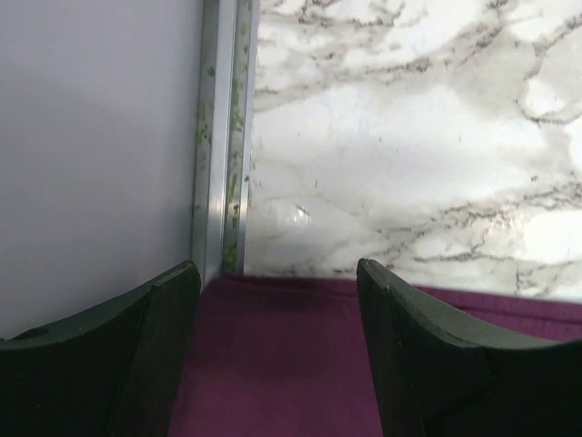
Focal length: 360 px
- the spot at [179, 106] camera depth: 18.4 centimeters
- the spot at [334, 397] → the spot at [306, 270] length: 6.8 centimeters
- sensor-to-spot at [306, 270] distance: 18.5 centimeters
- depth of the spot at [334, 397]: 18.6 centimeters
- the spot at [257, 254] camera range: 18.8 centimeters
